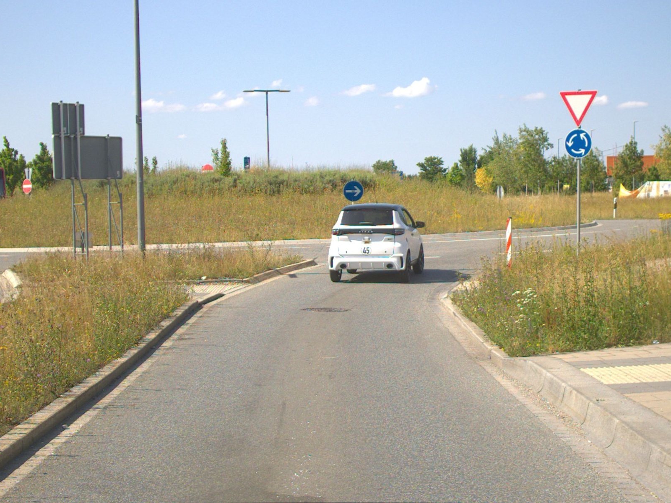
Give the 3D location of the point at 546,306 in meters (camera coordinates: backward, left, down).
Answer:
(-16.20, -2.38, 0.62)

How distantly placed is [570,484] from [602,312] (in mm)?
6608

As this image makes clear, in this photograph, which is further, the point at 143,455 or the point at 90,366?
the point at 90,366

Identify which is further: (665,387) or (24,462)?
(665,387)

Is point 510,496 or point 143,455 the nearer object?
point 510,496

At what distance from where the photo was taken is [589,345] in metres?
14.6

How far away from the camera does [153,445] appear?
9.69m

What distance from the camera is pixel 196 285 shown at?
22168 millimetres

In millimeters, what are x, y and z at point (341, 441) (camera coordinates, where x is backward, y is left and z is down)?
(-9904, -41, 1299)

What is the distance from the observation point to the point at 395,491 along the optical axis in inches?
319

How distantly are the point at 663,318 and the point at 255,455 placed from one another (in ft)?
22.3

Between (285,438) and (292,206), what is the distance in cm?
3332

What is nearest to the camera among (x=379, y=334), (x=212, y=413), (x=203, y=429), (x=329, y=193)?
(x=203, y=429)

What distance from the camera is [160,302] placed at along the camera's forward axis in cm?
1715

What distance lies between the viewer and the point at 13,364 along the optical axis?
11753 millimetres

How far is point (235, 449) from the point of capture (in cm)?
962

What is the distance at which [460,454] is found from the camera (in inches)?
369

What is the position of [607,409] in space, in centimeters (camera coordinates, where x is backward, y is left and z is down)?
(-1028, -195, 112)

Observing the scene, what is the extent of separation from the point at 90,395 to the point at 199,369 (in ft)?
9.38

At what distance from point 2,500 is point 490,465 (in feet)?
9.88

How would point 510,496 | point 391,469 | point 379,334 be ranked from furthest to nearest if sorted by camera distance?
point 379,334 → point 391,469 → point 510,496

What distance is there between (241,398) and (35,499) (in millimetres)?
4435

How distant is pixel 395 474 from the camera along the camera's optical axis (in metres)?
8.72
